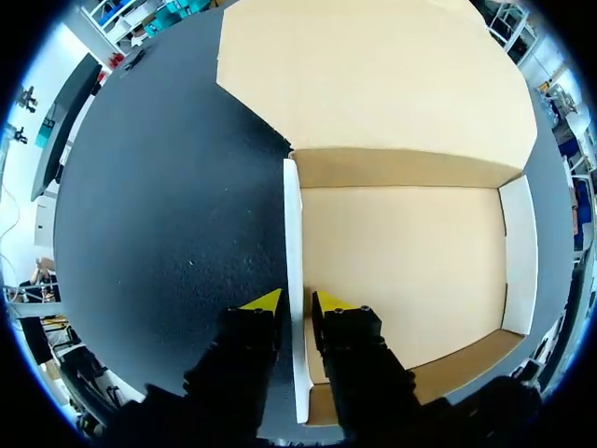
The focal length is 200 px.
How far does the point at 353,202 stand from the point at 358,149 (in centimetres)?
3.8

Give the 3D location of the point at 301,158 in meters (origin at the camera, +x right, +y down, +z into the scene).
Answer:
(0.001, -0.029, 0.090)

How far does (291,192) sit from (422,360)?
0.15 metres

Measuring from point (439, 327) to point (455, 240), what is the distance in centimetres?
6.3

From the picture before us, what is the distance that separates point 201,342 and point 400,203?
168mm

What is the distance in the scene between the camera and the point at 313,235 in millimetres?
113

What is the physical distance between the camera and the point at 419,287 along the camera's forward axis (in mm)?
103

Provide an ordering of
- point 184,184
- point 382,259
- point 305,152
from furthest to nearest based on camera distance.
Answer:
1. point 184,184
2. point 382,259
3. point 305,152

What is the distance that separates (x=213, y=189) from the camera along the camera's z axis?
127 mm

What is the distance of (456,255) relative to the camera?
0.10 metres

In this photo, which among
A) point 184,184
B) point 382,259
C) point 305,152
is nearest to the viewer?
point 305,152

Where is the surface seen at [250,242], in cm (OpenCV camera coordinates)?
(-3.1, 1.4, 12.0)

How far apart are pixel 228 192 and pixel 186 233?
1.71 inches

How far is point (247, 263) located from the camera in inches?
4.63

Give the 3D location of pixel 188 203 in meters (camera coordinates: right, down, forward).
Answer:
(-0.081, -0.011, 0.127)

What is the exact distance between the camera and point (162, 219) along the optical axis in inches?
4.99

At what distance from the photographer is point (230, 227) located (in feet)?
0.40

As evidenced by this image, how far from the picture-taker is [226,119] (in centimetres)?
13.5

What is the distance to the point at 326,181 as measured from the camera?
0.11 metres

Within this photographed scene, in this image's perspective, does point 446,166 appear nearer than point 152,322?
Yes

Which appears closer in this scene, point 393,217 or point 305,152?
point 305,152

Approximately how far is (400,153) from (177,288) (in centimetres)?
16.5
